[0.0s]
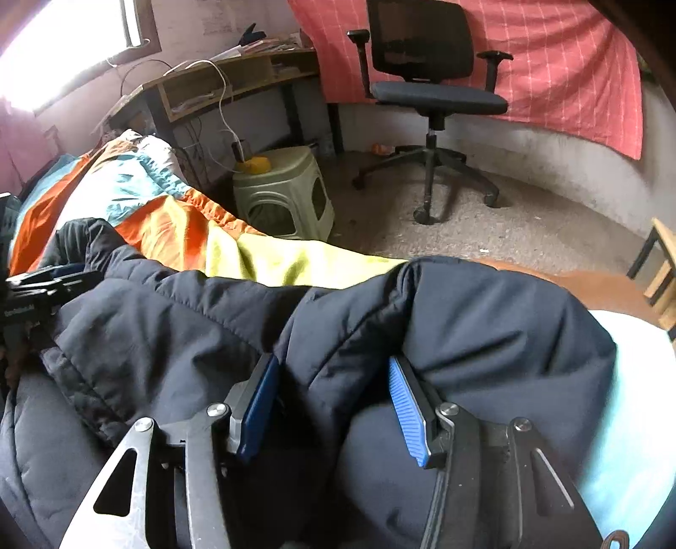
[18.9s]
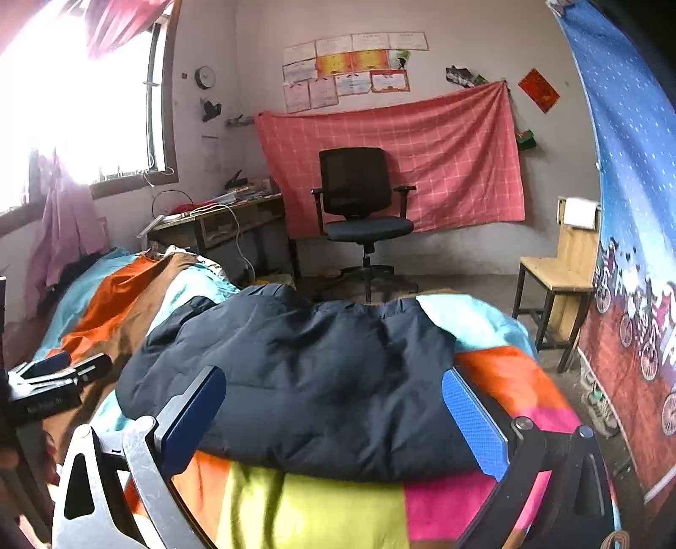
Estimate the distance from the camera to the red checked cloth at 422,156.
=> 1.540 m
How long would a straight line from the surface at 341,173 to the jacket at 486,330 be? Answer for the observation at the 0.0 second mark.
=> 1.339 m
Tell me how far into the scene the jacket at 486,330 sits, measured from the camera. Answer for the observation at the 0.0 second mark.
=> 0.085 m
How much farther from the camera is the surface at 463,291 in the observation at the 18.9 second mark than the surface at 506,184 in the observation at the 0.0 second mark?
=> 0.557 m
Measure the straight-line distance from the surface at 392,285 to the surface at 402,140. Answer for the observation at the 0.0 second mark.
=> 1.489 m
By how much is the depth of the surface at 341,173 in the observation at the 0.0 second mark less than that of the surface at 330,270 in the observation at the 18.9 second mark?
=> 0.795 m
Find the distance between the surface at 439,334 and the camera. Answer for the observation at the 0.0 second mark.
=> 0.093 m
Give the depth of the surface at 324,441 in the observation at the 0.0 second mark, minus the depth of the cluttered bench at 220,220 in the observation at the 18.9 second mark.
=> -1.001 m
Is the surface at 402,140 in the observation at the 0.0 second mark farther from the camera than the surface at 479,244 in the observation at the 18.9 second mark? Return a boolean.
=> false
